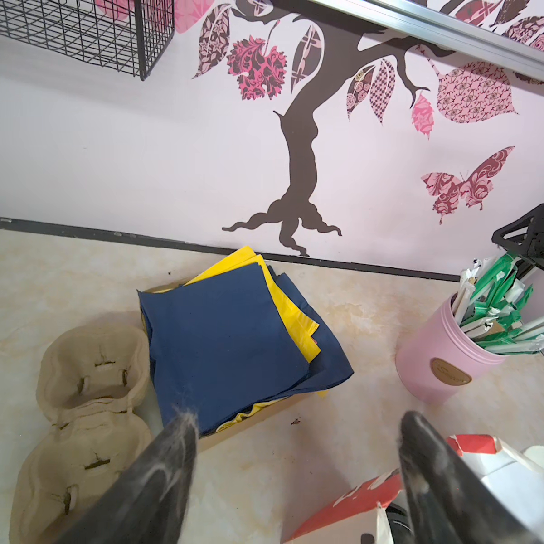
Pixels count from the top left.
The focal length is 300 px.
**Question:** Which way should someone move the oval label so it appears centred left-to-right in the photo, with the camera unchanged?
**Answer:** left

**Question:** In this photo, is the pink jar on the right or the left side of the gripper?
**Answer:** right

